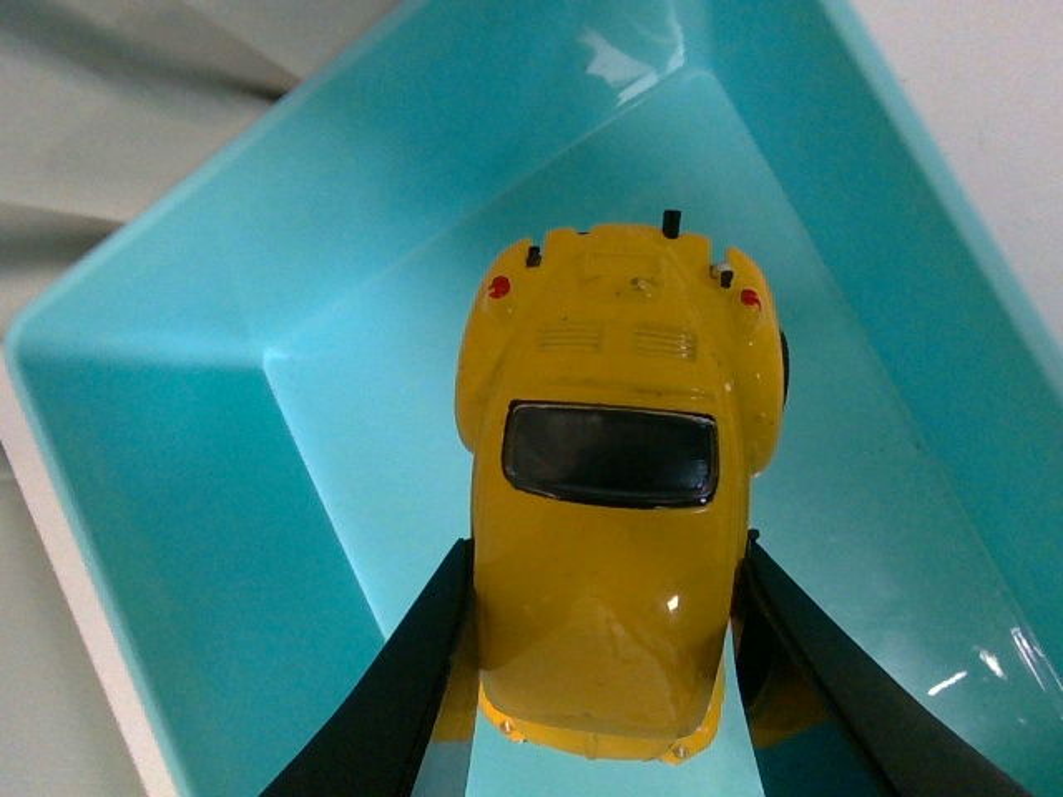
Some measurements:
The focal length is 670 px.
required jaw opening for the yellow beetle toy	35 mm.
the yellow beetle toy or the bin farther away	The bin.
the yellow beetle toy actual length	73 mm.
